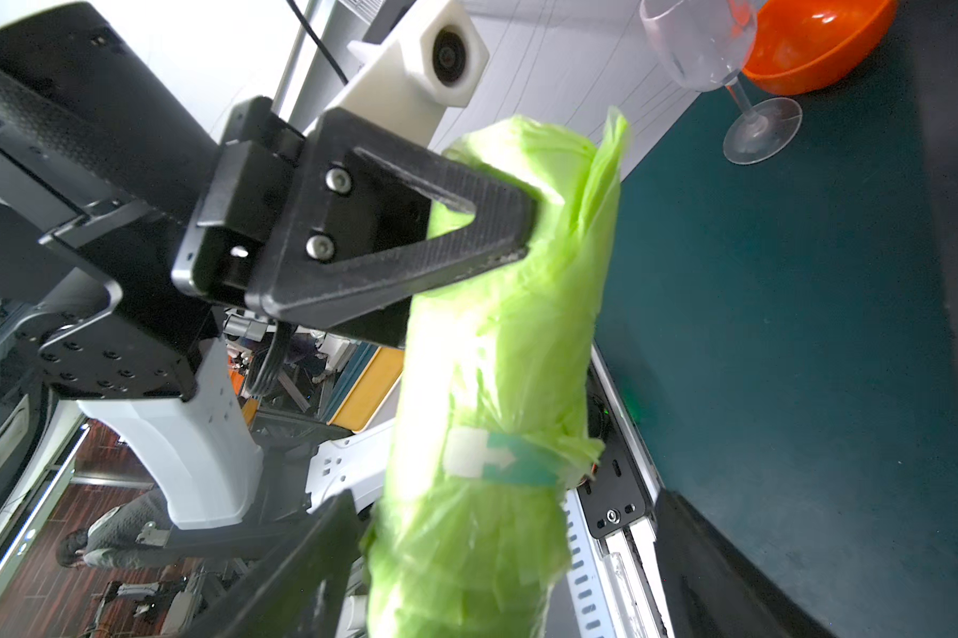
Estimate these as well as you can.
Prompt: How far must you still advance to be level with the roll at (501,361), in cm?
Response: about 1.4 centimeters

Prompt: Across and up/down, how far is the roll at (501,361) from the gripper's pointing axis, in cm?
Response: right 0.2 centimeters, up 3.7 centimeters

